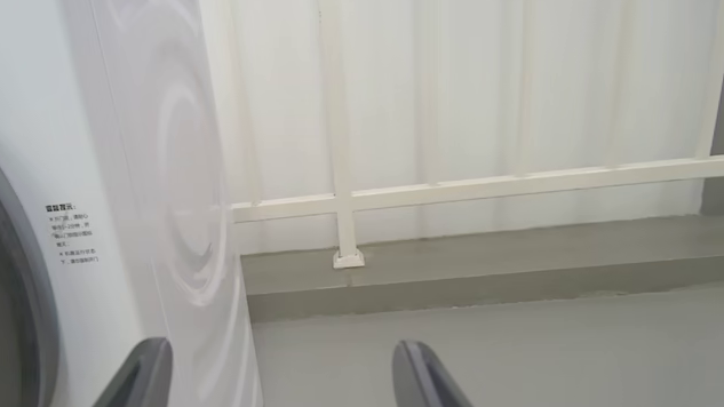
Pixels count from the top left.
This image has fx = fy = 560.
Prompt: How do the point at <533, 308> and the point at <151, 45> compare, which is closer to the camera?
(A) the point at <151, 45>
(B) the point at <533, 308>
Response: A

Prompt: I need to know if the point at <256, 274> is closer than 2.9 m to the camera.
(A) No
(B) Yes
Response: B

Prompt: From this vantage point, how far off is the point at <335, 178>?
(A) 1.34 m
(B) 0.51 m
(C) 0.82 m
Response: A

